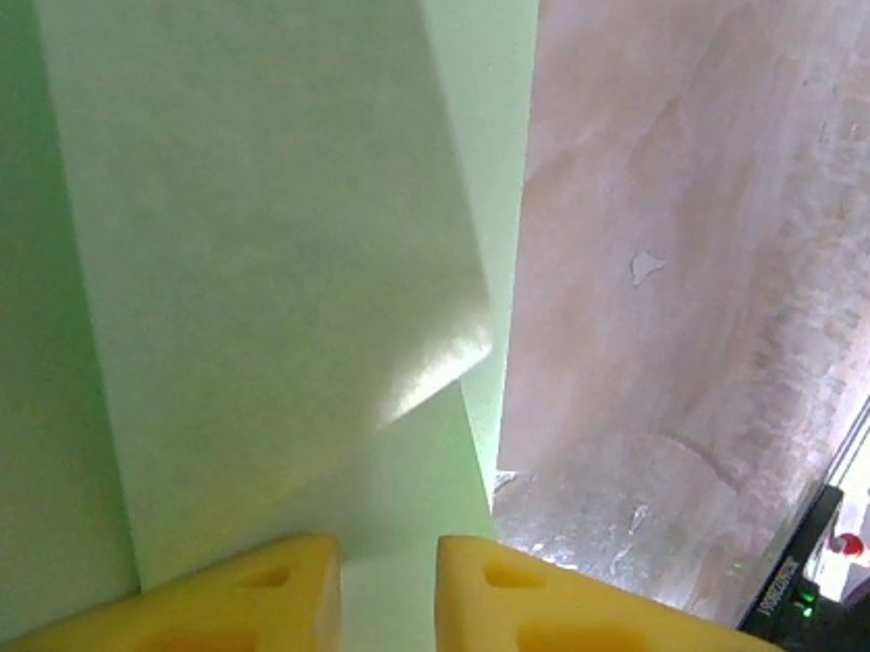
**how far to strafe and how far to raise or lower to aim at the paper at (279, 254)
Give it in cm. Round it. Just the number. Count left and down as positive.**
[+1, -4]

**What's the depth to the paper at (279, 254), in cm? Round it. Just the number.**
8

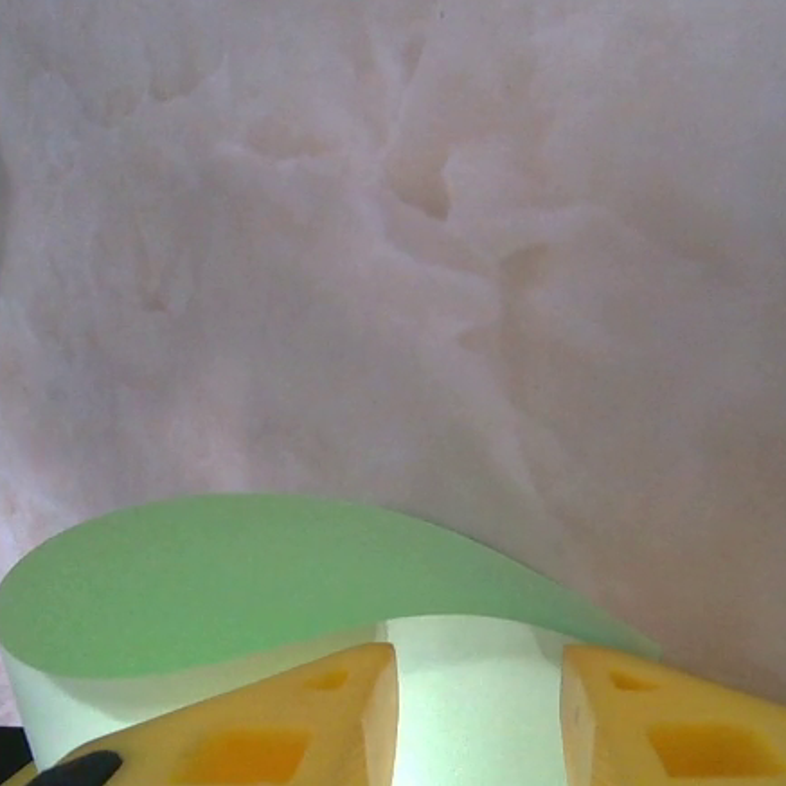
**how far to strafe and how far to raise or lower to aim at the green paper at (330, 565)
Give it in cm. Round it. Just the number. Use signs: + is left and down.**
[+2, +0]

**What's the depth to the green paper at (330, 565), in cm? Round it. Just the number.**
11

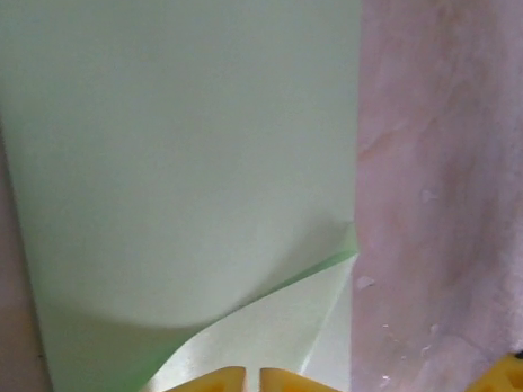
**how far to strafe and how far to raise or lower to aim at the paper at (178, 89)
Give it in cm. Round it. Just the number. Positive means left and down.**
[+1, -6]

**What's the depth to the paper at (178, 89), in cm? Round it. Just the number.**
9

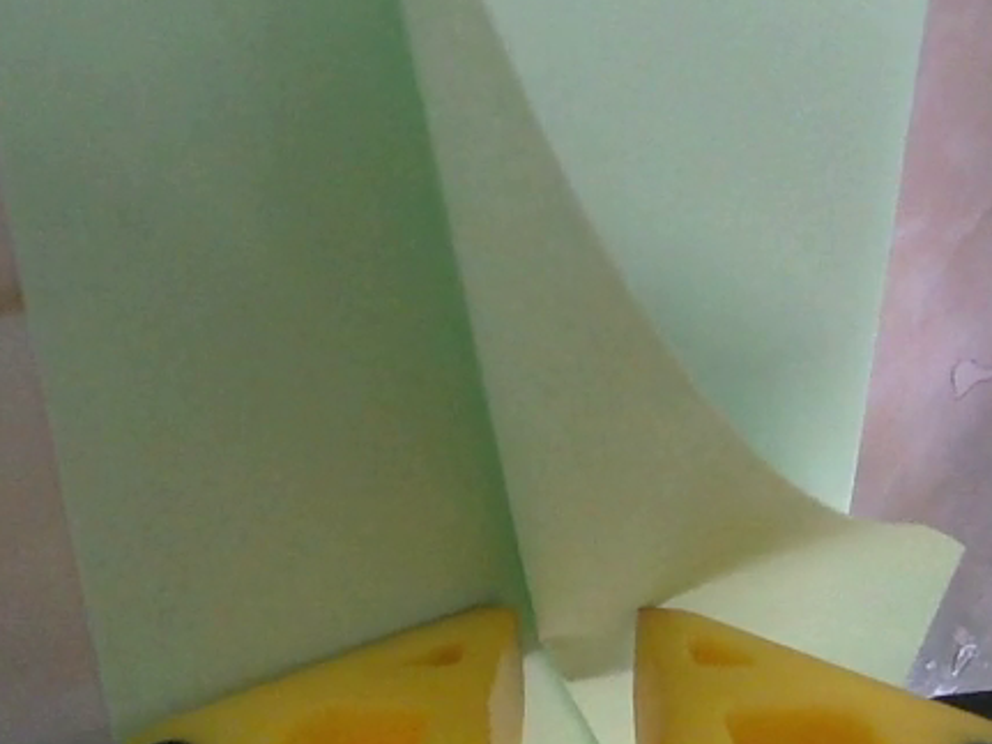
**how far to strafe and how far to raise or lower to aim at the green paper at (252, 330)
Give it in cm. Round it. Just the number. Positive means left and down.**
[+2, -4]

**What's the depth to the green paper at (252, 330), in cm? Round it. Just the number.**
7

